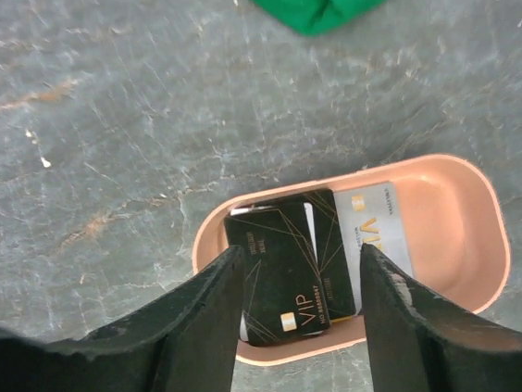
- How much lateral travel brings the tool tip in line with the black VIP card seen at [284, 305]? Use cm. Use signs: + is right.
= -1.2
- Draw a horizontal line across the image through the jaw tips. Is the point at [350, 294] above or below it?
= below
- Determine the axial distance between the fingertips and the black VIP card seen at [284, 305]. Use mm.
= 34
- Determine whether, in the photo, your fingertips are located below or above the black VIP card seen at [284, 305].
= above
